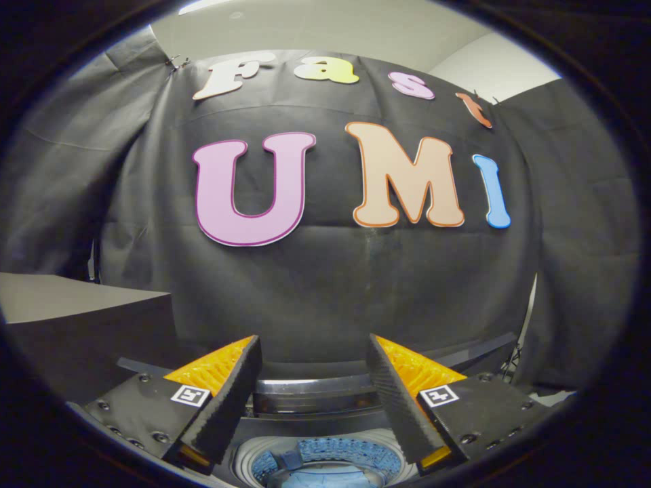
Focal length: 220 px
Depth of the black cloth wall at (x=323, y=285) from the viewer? 46.0cm.
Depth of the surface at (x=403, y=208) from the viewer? 49.4cm.
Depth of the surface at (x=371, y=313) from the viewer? 46.7cm.
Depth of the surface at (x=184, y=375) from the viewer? 7.1cm.
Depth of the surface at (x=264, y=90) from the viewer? 48.9cm.
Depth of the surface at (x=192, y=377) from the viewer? 7.0cm.
